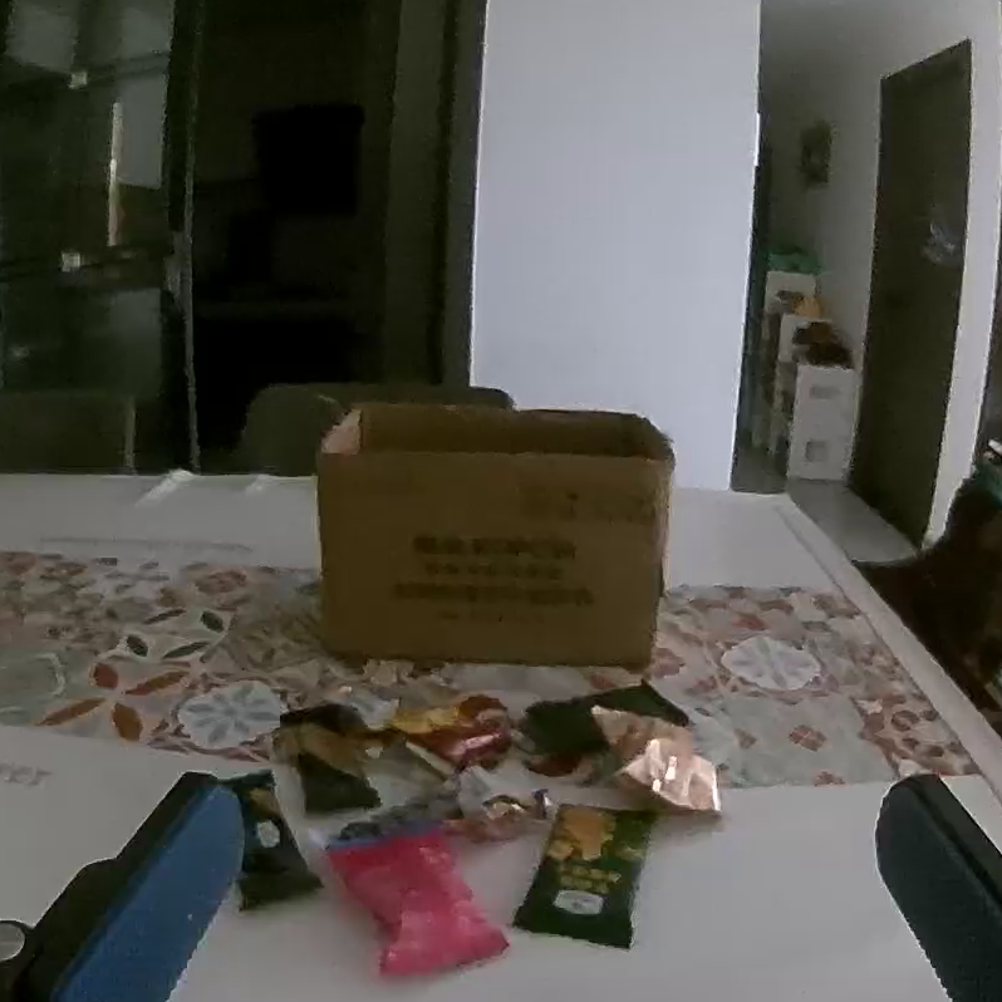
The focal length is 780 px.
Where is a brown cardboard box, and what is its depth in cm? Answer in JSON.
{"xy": [482, 535], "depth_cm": 49.2}
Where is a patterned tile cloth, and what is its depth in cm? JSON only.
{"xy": [188, 659], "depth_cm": 50.8}
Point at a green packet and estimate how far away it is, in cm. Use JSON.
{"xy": [594, 853], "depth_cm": 34.5}
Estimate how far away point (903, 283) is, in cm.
310.9
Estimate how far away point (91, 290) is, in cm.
166.6
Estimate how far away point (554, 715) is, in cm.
46.2
